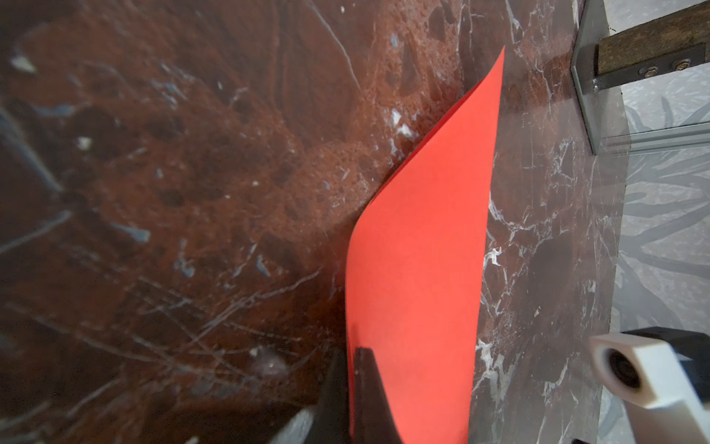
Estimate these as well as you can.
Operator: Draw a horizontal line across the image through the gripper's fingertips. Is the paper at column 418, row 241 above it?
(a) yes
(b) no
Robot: (a)
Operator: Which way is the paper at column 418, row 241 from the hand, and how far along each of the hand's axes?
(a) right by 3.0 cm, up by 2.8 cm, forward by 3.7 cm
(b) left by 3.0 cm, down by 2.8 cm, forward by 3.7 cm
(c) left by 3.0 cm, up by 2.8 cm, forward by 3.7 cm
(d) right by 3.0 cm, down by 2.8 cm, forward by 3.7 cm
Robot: (a)
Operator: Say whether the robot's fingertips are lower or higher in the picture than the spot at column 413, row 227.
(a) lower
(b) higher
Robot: (a)
